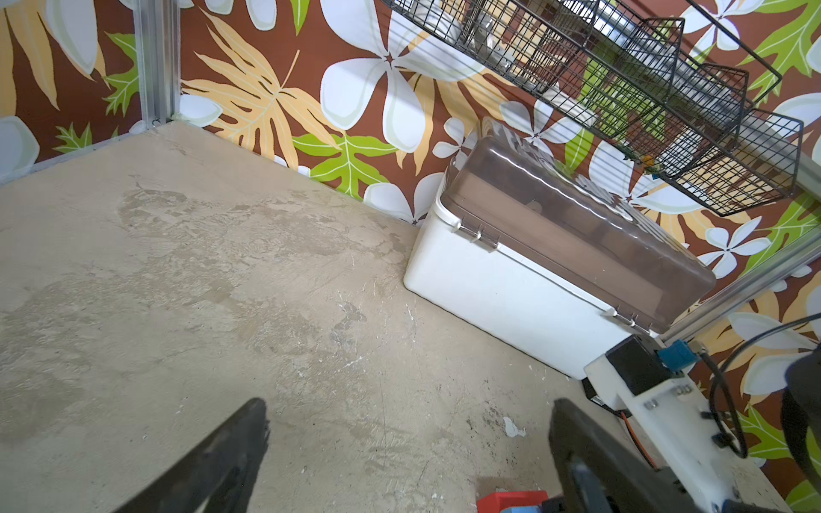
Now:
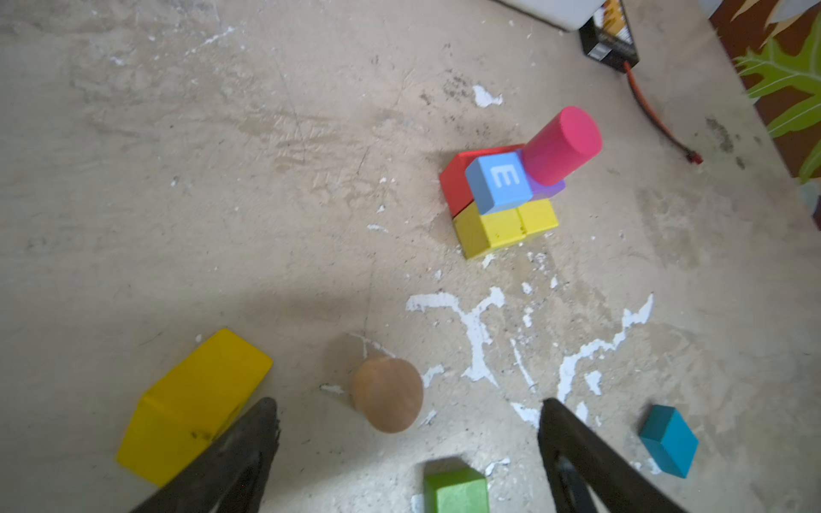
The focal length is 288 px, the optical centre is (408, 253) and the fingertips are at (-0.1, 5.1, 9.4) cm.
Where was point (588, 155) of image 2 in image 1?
out of view
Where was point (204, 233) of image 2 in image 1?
out of view
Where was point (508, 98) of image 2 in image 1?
[530, 432]
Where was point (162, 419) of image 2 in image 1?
out of view
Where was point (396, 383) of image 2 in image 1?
out of view
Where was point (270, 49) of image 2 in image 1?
[379, 373]
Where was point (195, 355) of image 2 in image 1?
out of view
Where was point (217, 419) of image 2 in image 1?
out of view
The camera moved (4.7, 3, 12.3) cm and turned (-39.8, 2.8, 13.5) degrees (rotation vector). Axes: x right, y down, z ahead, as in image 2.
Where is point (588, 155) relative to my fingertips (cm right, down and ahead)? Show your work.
Same point in image 1: out of view, so can't triangulate
Depth by eye: about 15.2 cm
Right of the camera: about 9.5 cm
Down from the camera: about -4.8 cm
Offset = (right, down, depth) - fingertips = (9.5, -4.8, 15.2) - (-0.1, 5.1, 9.4) = (9.6, -9.9, 5.8) cm
Would the fingertips close on that exact spot? no
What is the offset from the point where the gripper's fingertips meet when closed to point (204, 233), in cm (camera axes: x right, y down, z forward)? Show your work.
Same point in image 1: out of view, so can't triangulate
Depth by eye: about 14.8 cm
Right of the camera = (x - centre x) * depth / focal length = (204 - 408) * 14.8 / 288 = -10.5 cm
Down from the camera = (y - centre y) * depth / focal length = (233 - 253) * 14.8 / 288 = -1.0 cm
Offset = (right, down, depth) - fingertips = (-10.5, -1.0, 14.8) - (-0.1, 5.1, 9.4) = (-10.4, -6.1, 5.4) cm
Would the fingertips close on that exact spot? no
